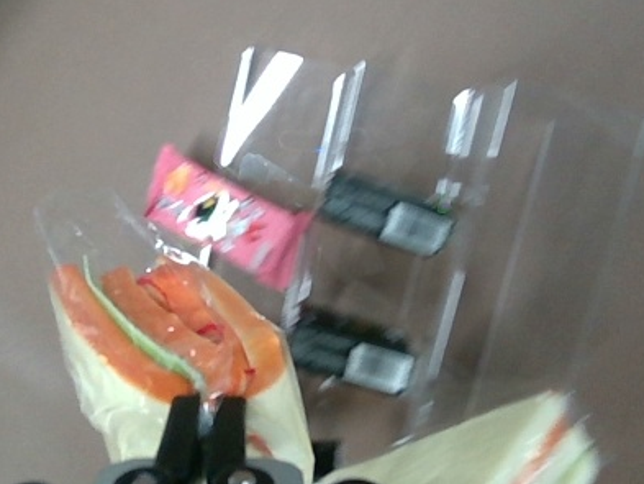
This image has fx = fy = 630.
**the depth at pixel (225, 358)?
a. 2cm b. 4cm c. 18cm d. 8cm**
c. 18cm

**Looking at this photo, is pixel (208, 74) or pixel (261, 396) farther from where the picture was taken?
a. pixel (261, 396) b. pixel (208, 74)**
b. pixel (208, 74)

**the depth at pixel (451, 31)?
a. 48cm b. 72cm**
a. 48cm

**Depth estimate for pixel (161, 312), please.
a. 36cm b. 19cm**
b. 19cm

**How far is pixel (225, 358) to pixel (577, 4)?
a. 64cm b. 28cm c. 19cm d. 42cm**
d. 42cm

